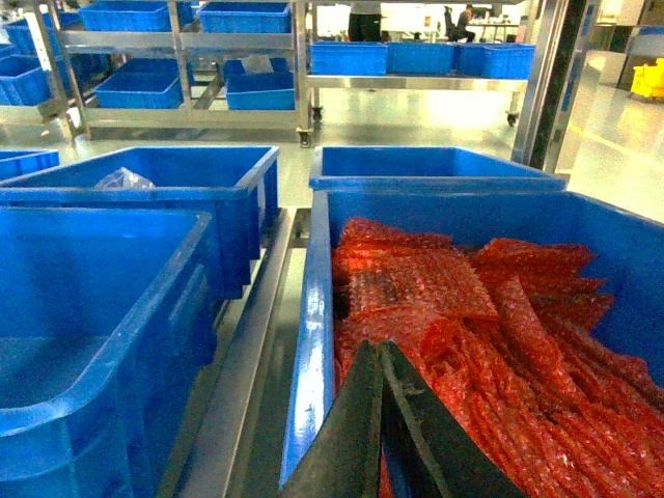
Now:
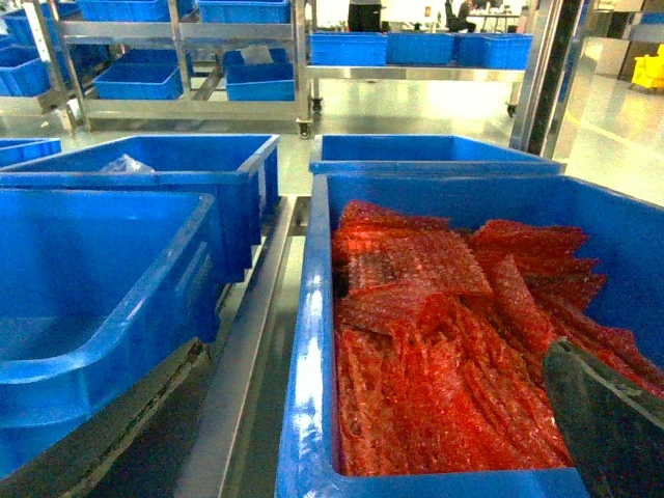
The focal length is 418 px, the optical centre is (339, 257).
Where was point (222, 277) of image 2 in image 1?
[220, 295]
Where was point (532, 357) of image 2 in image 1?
[541, 386]
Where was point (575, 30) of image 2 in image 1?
[577, 42]
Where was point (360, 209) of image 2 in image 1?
[361, 226]
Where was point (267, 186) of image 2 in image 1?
[266, 198]
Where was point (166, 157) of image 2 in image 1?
[165, 169]
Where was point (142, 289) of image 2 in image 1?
[135, 319]
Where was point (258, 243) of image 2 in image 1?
[257, 257]
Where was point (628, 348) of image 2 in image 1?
[640, 377]
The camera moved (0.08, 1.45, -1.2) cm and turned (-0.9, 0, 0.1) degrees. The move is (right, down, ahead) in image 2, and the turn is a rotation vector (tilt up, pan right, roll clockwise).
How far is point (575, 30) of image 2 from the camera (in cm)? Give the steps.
Same point in image 1: (577, 42)
Lens distortion: small
Corrected for the turn = (577, 42) rotated by (0.9, 0, -0.1) degrees = (579, 33)
Disparity in x = 579 − 575 = 4 px, too small to triangulate
Depth by eye ≈ 72.2 cm
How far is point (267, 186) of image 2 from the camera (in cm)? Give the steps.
Same point in image 1: (266, 198)
Lens distortion: small
Corrected for the turn = (266, 198) rotated by (0.9, 0, -0.1) degrees = (266, 191)
Disparity in y = 191 − 186 = 5 px, too small to triangulate
Depth by eye ≈ 85.8 cm
